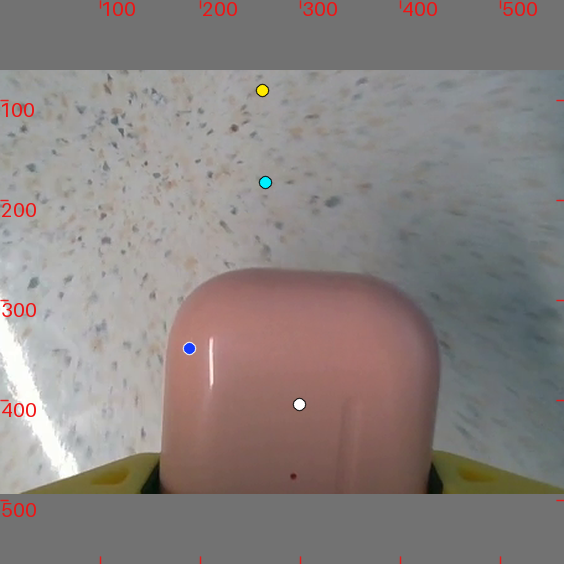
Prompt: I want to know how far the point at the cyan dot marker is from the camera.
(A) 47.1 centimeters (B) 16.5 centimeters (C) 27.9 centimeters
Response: (B)

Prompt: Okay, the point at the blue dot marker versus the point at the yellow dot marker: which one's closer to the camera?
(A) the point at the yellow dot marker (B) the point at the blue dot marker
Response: (B)

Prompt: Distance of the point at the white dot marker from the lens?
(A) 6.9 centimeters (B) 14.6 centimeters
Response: (A)

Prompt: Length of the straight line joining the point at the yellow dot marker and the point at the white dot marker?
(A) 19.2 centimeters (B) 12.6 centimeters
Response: (B)

